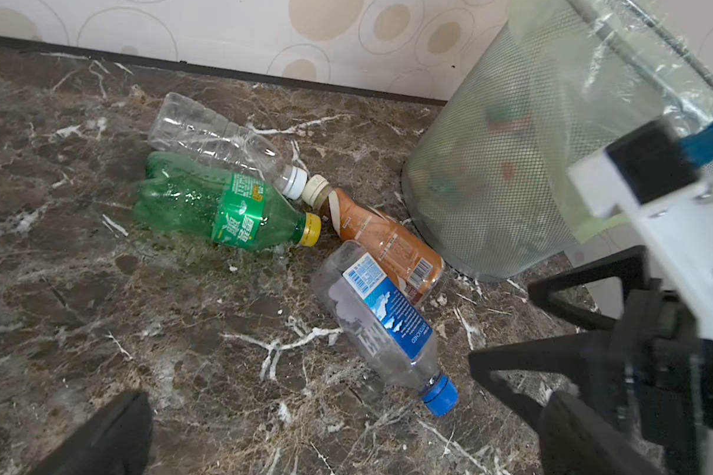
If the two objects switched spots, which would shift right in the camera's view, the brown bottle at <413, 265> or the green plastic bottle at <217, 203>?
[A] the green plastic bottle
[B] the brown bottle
[A]
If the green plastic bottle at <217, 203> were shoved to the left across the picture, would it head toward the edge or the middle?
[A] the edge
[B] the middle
[A]
